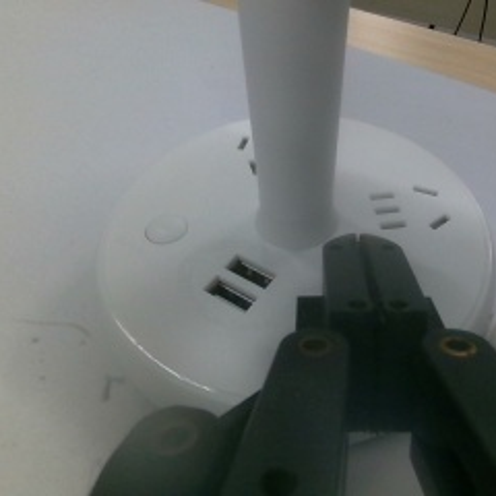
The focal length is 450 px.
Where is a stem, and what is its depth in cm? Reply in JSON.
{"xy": [294, 114], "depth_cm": 9.5}
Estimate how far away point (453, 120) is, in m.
0.220
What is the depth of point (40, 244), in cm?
16.3
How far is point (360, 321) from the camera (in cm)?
7.8
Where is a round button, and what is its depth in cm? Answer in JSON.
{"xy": [166, 228], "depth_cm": 12.9}
